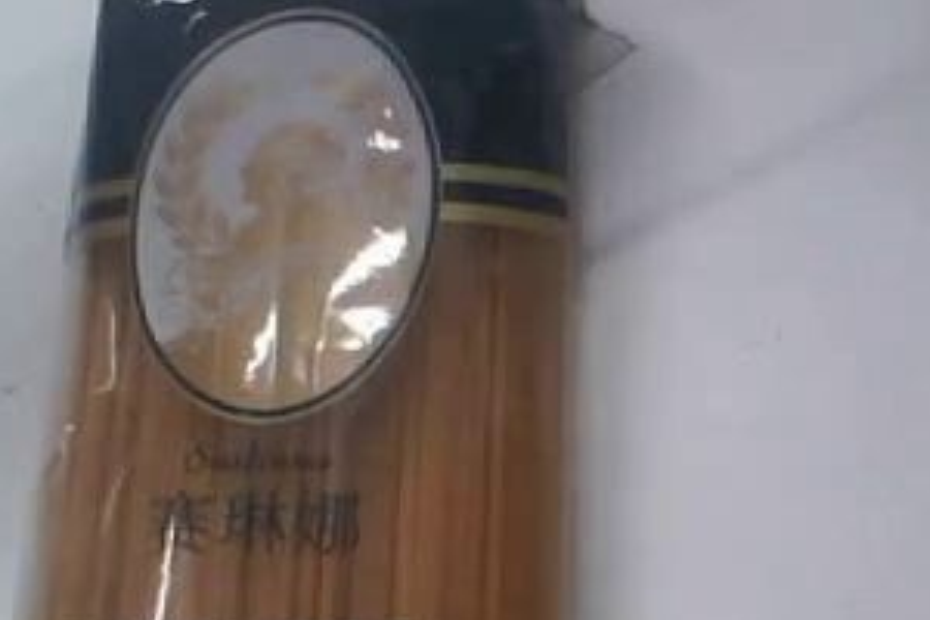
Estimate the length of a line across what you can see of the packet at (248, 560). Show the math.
Actual size ≈ 8.6 cm
Opposite edges: (39, 540), (569, 591)
Size in pixels = √((569 - 39)² + (591 - 540)²) = 532 px
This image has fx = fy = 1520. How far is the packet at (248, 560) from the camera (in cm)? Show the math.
Distance from the camera = focal length × actual size / size in pixels = 1520 × 8.6 / 532 = 24.6 cm
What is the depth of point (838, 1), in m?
0.274
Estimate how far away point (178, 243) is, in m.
0.249
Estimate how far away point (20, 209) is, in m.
0.295
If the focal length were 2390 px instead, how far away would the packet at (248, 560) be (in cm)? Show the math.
Distance from the camera = focal length × actual size / size in pixels = 2390 × 8.6 / 532 = 38.6 cm
